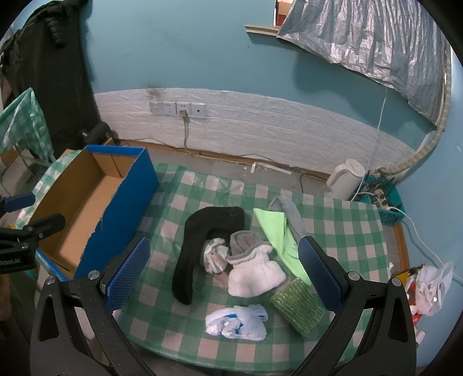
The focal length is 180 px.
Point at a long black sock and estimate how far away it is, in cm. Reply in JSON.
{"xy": [200, 246], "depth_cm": 28.8}
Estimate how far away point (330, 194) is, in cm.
81.6
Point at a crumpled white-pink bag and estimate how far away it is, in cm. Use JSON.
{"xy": [214, 254], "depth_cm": 28.6}
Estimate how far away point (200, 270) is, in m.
0.307
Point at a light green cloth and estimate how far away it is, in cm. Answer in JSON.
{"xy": [275, 234], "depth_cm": 35.0}
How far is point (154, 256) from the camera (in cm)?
30.1
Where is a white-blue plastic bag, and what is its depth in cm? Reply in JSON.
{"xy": [237, 318], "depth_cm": 22.0}
